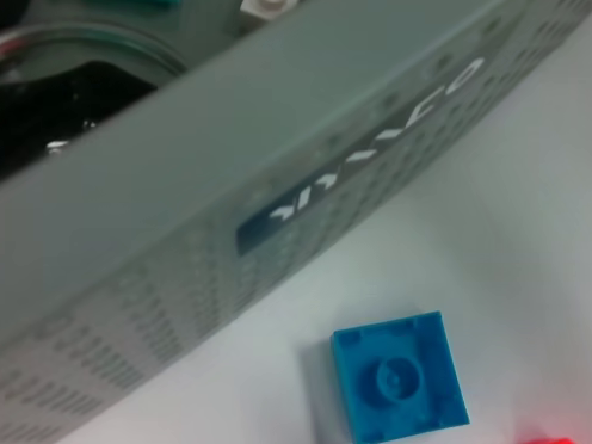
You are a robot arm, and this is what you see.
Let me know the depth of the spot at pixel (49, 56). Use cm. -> About 17.9 cm
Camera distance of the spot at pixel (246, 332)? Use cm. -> About 20.6 cm
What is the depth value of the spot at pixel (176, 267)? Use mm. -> About 100 mm
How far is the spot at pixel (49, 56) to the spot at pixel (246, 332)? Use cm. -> About 8.9 cm
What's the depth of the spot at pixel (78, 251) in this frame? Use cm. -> About 5.4 cm
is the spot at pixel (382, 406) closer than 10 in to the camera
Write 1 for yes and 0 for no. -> 1
